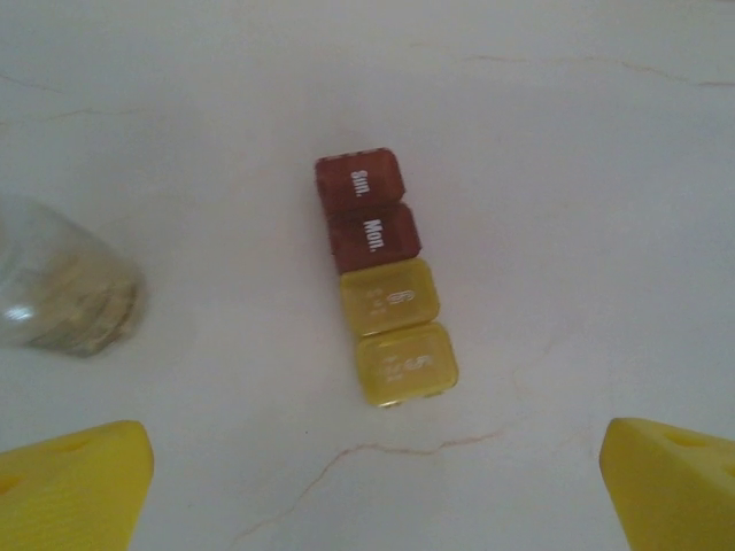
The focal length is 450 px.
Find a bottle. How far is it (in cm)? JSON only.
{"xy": [72, 297], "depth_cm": 15.6}
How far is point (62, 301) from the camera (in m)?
0.15
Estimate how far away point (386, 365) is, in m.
0.19
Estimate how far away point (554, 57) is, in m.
0.27
